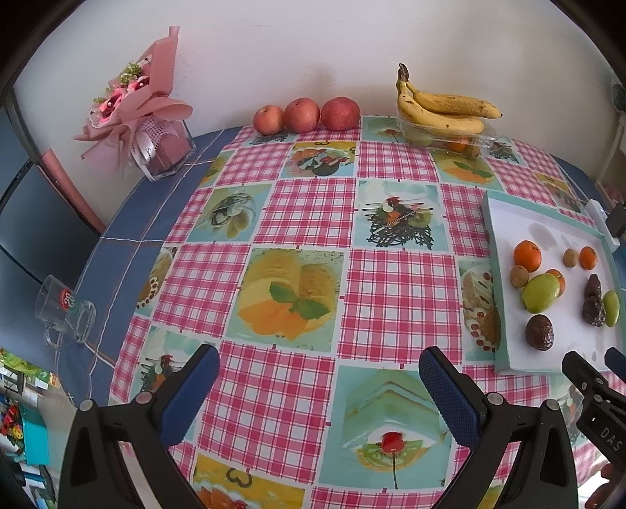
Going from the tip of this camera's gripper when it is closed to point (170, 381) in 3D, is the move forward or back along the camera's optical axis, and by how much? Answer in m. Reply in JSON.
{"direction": "back", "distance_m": 0.058}

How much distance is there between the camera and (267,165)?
0.378 m

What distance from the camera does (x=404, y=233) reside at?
27.3 centimetres

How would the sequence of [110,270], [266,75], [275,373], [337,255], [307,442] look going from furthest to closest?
[266,75], [110,270], [337,255], [275,373], [307,442]

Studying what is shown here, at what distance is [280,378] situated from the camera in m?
0.211

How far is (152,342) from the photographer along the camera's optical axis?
247 millimetres

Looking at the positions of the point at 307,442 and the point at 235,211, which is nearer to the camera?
the point at 307,442

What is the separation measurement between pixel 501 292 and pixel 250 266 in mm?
280

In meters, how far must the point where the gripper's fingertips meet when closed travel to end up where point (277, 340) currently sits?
0.112

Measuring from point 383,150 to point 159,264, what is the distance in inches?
16.06

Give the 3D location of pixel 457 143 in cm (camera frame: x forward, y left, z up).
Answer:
(32.5, -24.9, 23.4)

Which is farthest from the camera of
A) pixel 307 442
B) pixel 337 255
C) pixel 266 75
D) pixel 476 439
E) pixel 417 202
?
pixel 266 75

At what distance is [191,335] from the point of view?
0.246 metres

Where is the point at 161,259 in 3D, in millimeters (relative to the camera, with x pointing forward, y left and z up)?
(316, 240, 25)

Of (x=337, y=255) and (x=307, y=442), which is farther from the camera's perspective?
(x=337, y=255)

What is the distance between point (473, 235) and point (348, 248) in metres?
0.165

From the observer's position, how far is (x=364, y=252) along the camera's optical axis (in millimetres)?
267

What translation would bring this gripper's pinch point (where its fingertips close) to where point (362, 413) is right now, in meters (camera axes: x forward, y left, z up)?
(0.053, -0.040, -0.085)

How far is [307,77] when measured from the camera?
0.394m

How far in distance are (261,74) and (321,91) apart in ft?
0.485

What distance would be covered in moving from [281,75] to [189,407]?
1.947 ft

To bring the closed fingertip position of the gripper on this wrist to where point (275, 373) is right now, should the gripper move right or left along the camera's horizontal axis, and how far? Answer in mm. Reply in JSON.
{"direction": "left", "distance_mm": 40}

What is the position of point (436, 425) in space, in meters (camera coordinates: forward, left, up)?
(0.165, -0.107, -0.133)

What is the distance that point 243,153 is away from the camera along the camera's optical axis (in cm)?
42.0

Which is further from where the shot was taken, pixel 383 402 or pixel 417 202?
pixel 417 202

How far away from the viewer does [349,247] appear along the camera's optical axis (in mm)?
274

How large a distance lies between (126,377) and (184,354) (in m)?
0.112
